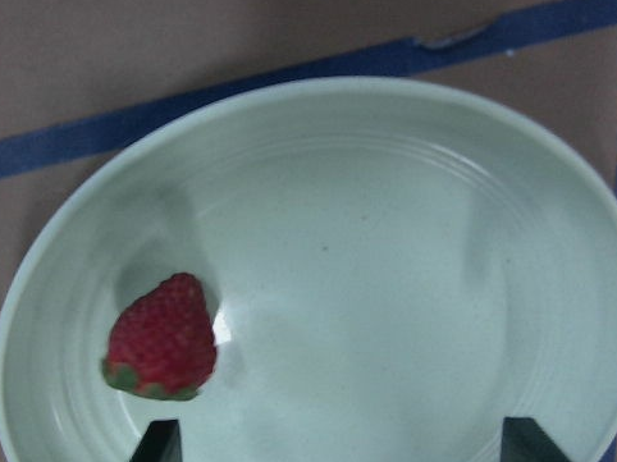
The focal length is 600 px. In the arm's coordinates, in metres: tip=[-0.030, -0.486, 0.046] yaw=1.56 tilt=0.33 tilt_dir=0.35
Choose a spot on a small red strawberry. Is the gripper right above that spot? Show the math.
Small red strawberry: pixel (161, 355)
Spot straight below the gripper: (320, 346)
Offset right in the image ≈ -0.046 m
Offset up in the image ≈ 0.019 m
Image right, in the arm's axes = (cos(yaw), sin(yaw)) = (cos(1.56), sin(1.56)) = (0.011, 1.000)
Image up, in the arm's axes = (-sin(yaw), cos(yaw)) = (-1.000, 0.011)
Move = offset right · image right + offset up · image up = -0.046 · (0.011, 1.000) + 0.019 · (-1.000, 0.011) = (-0.020, -0.046) m
New position = tip + move = (-0.030, -0.486) + (-0.020, -0.046) = (-0.050, -0.532) m
Distance to move = √((-0.020)² + (-0.046)²) = 0.050 m
Lined up (within 0.02 m)? 0.050 ≥ 0.02, so no
